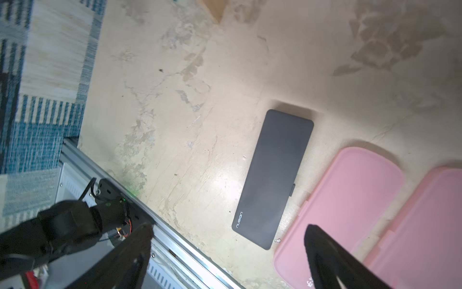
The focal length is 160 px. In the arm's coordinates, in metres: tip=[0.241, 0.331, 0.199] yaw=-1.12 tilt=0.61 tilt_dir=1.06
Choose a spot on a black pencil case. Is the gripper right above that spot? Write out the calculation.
Black pencil case: pixel (273, 174)
Where the gripper would land: (270, 181)
Offset right in the picture ≈ 0.005 m
Offset up in the picture ≈ 0.010 m
Picture right, in the arm's axes = (cos(yaw), sin(yaw)) = (cos(-1.12), sin(-1.12)) = (0.436, -0.900)
Picture up, in the arm's axes = (-sin(yaw), cos(yaw)) = (0.900, 0.436)
Move = offset right × picture right + offset up × picture up = 0.005 × (0.436, -0.900) + 0.010 × (0.900, 0.436) = (0.011, 0.000) m
Target = tip + move = (0.241, 0.331) + (0.011, 0.000) = (0.252, 0.331) m
Length of the move = √(0.011² + 0.000²) = 0.011 m
Lined up (within 0.02 m)? 0.011 < 0.02, so yes
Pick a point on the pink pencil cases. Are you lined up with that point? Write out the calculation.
Pink pencil cases: pixel (344, 200)
Where the gripper would land: (270, 181)
Offset right in the picture ≈ 0.102 m
Offset up in the picture ≈ -0.022 m
Picture right, in the arm's axes = (cos(yaw), sin(yaw)) = (cos(-1.12), sin(-1.12)) = (0.436, -0.900)
Picture up, in the arm's axes = (-sin(yaw), cos(yaw)) = (0.900, 0.436)
Move = offset right × picture right + offset up × picture up = 0.102 × (0.436, -0.900) + (-0.022) × (0.900, 0.436) = (0.025, -0.101) m
Target = tip + move = (0.241, 0.331) + (0.025, -0.101) = (0.266, 0.230) m
Length of the move = √(0.025² + (-0.101)²) = 0.104 m
Lined up (within 0.02 m)? 0.104 ≥ 0.02, so no
